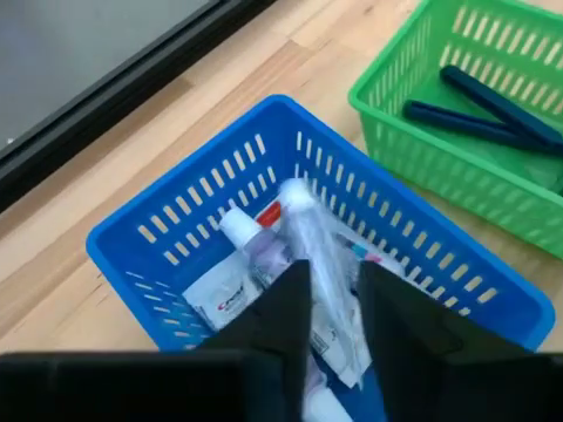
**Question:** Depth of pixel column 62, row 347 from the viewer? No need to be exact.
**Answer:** Somewhere near 8 inches.

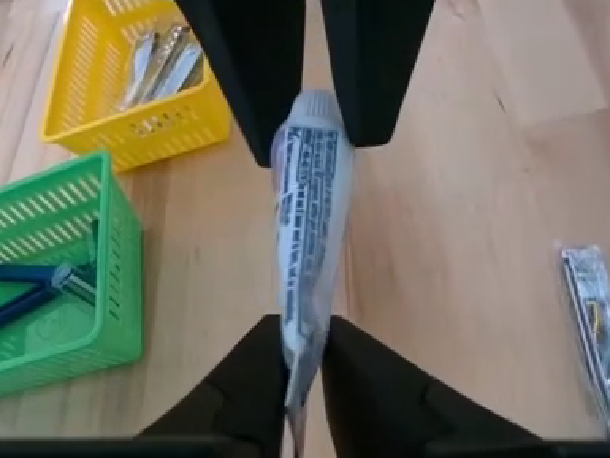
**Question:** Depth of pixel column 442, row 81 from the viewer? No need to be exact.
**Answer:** Somewhere near 12 inches.

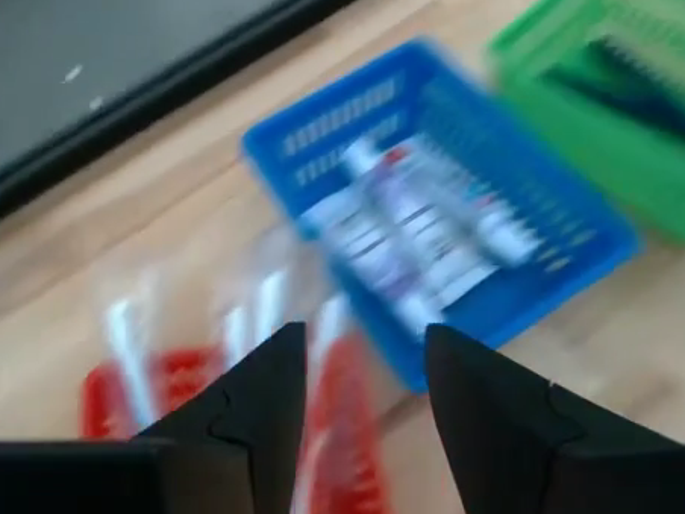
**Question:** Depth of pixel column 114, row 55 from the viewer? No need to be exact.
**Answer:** Somewhere near 62 inches.

